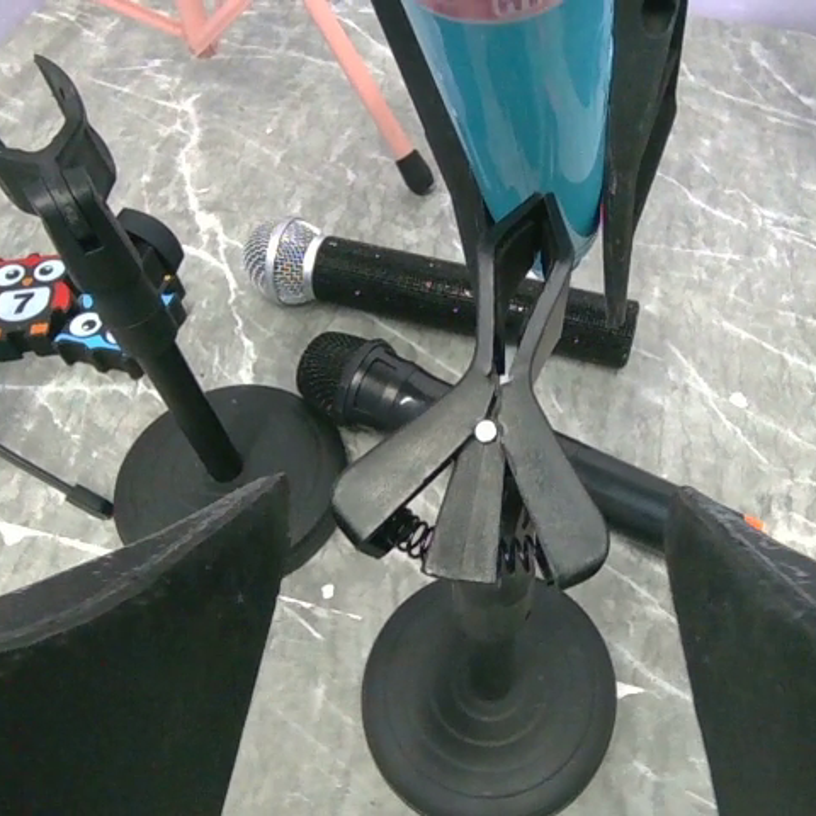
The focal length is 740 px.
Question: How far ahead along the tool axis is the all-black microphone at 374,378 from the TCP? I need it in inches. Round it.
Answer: About 6 inches

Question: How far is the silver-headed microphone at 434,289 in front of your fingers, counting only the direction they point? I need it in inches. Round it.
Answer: About 9 inches

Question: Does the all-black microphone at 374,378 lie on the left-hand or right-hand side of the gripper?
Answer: Left

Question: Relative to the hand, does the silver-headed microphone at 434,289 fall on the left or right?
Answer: Left

